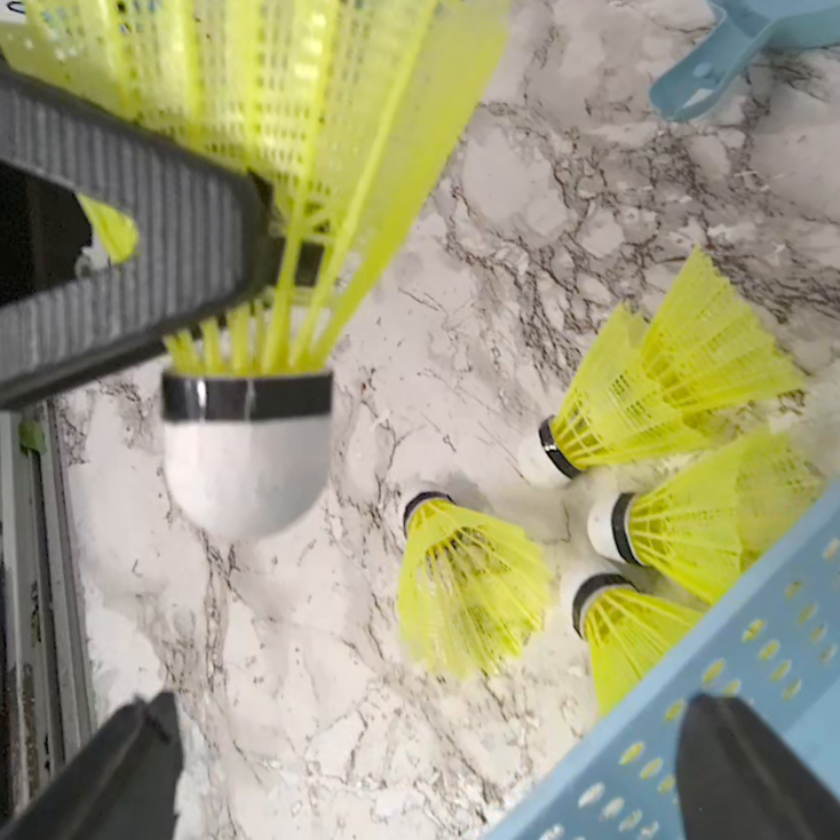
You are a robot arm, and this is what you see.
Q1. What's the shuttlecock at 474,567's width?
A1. 6.3cm

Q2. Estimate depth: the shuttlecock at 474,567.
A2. 29.9cm

